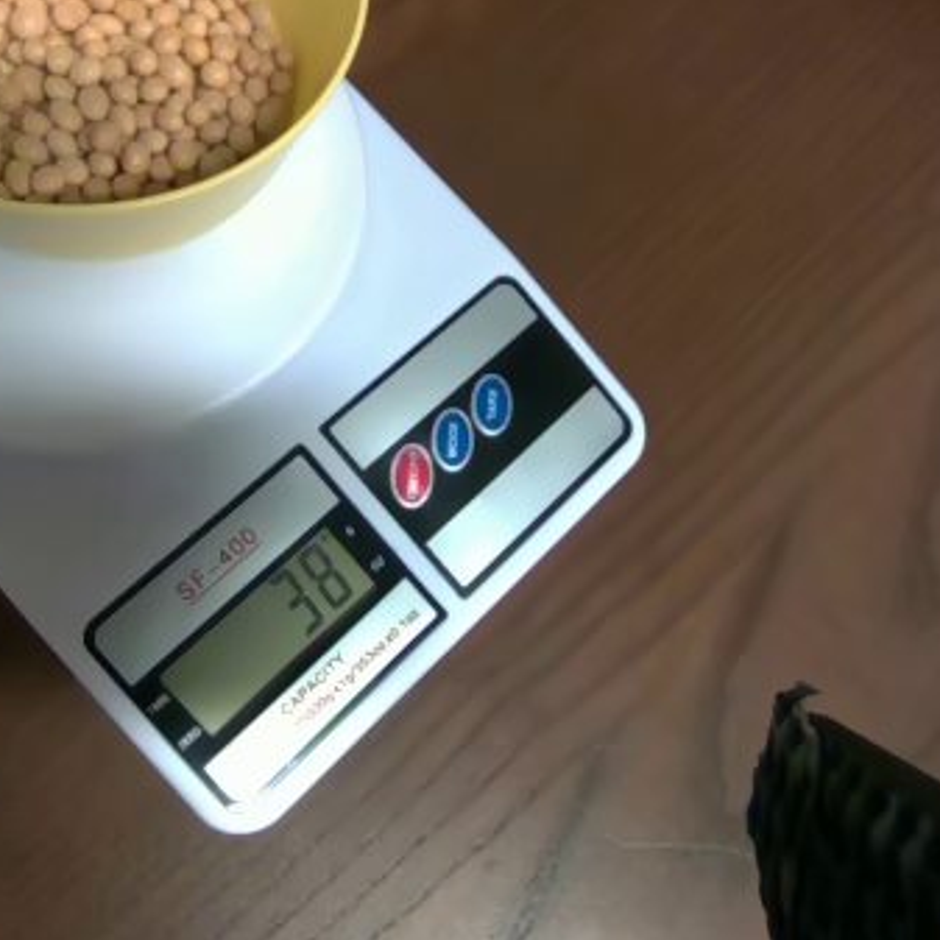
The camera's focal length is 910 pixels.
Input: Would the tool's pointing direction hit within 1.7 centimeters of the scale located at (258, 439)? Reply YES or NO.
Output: NO
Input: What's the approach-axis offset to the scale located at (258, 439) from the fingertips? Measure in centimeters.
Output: 12.5
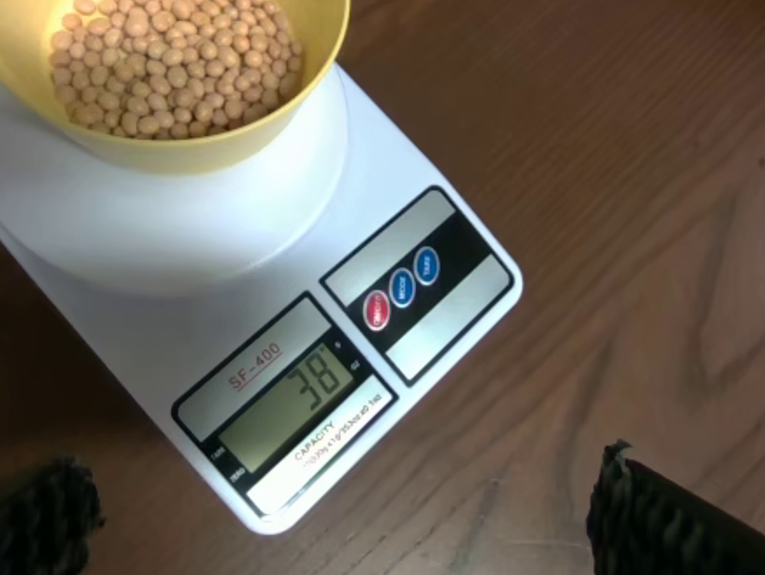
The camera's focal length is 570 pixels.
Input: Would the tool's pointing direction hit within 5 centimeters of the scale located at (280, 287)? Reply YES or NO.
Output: YES
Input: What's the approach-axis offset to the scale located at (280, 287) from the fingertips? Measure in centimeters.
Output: 12.5
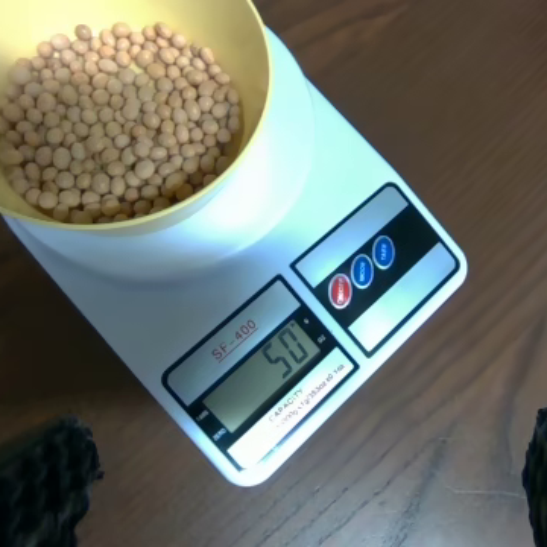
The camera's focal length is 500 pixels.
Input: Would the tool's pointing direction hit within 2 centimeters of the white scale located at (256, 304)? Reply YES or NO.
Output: NO
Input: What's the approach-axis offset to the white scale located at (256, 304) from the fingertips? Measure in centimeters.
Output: 11.9
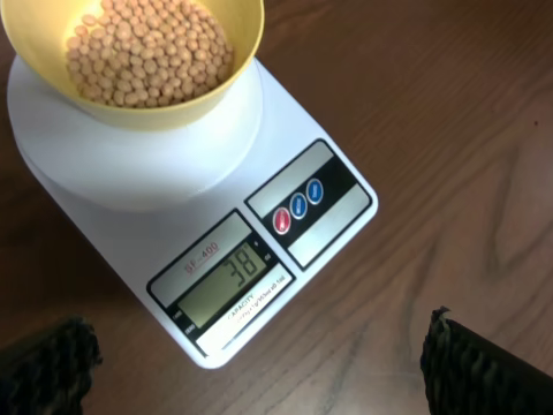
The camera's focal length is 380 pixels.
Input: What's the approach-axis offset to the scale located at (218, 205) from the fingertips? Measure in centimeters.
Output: 12.5
